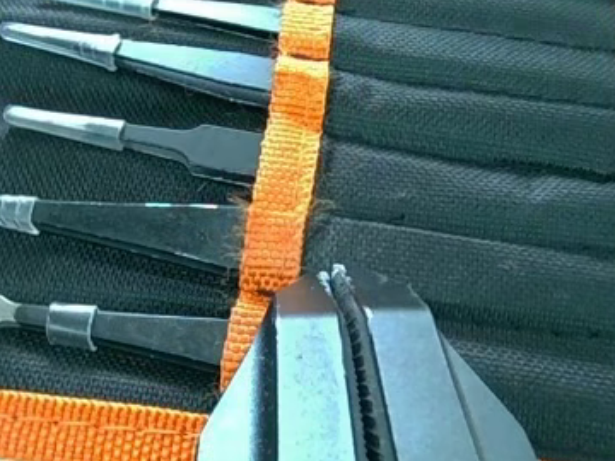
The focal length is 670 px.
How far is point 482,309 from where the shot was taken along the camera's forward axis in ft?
0.362

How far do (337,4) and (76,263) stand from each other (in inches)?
3.09

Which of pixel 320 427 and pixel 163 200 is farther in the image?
pixel 163 200

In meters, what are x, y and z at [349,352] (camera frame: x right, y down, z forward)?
(0.004, 0.013, 0.073)

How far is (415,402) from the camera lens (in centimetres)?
6.7

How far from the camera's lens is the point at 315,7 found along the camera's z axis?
14.2cm

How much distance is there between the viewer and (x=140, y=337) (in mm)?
104

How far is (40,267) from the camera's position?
0.366 feet

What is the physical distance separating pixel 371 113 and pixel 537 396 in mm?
59

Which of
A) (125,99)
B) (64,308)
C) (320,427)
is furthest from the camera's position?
(125,99)

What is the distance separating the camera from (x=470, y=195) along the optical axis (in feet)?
0.402

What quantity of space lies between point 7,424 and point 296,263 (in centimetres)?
5.1

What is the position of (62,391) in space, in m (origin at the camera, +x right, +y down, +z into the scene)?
(-0.038, 0.025, 0.102)

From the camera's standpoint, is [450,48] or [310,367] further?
[450,48]

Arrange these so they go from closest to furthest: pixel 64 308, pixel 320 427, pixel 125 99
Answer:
pixel 320 427 → pixel 64 308 → pixel 125 99

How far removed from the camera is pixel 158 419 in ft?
0.327

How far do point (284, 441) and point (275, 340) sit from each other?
0.014 meters

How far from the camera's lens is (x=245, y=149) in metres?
0.124

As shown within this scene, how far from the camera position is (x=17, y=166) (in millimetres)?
121

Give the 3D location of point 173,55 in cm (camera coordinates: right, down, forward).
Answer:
(-2.7, -3.5, 13.3)

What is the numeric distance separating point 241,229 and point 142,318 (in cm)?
2.2

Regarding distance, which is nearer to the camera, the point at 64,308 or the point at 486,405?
the point at 486,405
